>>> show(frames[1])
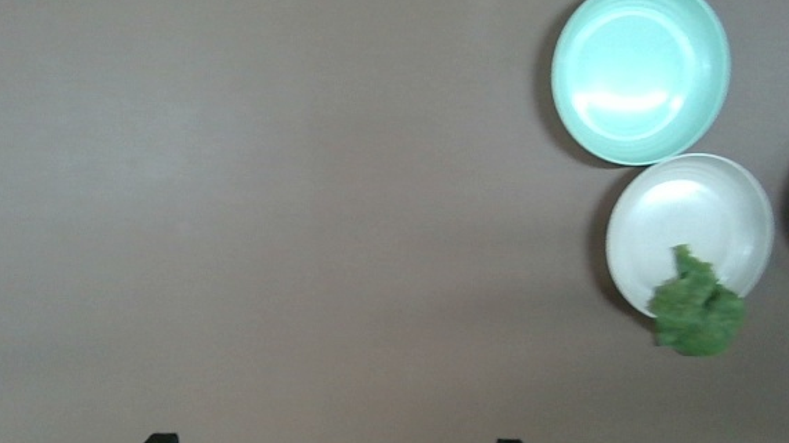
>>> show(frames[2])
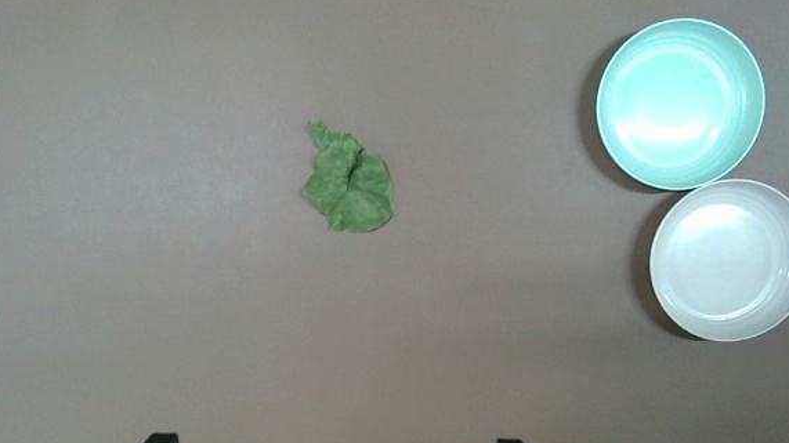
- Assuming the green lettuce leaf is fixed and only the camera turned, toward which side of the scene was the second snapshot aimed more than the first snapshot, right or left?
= right
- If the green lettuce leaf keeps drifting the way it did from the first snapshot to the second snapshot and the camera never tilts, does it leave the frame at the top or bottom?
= top
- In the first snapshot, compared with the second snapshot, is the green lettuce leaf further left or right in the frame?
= right
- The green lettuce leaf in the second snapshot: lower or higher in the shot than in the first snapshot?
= higher
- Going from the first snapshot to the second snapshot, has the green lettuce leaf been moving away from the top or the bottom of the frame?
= the bottom
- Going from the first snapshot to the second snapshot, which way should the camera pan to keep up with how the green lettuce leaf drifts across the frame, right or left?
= left
